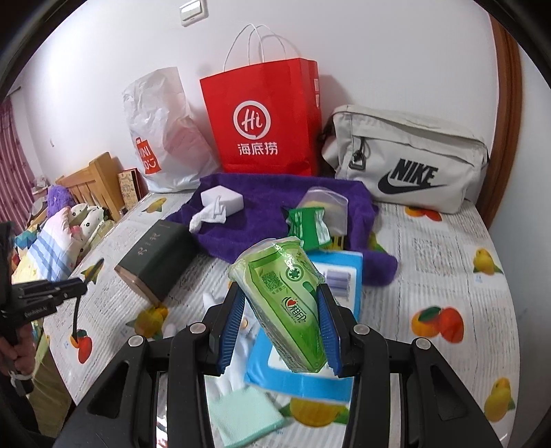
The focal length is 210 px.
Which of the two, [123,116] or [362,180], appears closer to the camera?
[362,180]

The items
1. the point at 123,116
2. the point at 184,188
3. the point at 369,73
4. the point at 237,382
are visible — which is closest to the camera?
the point at 237,382

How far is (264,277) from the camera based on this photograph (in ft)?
0.36

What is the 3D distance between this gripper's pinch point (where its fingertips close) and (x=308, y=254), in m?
0.10

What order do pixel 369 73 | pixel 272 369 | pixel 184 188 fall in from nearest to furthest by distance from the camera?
pixel 272 369, pixel 369 73, pixel 184 188

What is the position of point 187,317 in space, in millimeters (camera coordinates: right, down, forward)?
(-124, 111, 248)

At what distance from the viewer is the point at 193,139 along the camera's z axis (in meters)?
0.44

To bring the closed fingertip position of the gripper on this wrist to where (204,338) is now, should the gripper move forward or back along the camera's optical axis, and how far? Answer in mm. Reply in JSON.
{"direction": "back", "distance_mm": 60}

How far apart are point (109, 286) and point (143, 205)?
0.29m

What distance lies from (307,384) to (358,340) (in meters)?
0.10

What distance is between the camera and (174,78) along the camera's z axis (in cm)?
33.5

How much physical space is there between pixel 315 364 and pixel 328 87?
50.6cm

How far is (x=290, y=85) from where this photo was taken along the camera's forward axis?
1.019 ft

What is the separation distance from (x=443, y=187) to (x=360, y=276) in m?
0.28

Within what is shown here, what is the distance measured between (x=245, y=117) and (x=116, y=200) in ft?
2.79

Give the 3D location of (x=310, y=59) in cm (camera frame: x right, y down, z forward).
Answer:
(6.7, -39.3, 35.4)

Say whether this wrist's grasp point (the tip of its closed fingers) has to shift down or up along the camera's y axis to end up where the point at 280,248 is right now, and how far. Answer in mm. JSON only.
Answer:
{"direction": "up", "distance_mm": 28}

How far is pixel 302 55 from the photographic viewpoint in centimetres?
35.1

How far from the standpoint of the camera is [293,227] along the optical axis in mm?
281

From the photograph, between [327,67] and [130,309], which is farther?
[327,67]

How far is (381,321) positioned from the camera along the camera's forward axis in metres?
0.21

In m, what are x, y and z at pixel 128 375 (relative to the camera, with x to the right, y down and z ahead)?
(-0.048, 0.045, 0.043)

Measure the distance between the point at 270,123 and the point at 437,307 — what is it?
1.366ft

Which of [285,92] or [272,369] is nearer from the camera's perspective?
[272,369]

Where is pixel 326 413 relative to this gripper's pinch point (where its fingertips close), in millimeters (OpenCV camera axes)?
(44, 137, 18)

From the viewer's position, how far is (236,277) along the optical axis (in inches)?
4.37

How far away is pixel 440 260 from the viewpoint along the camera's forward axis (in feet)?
0.85
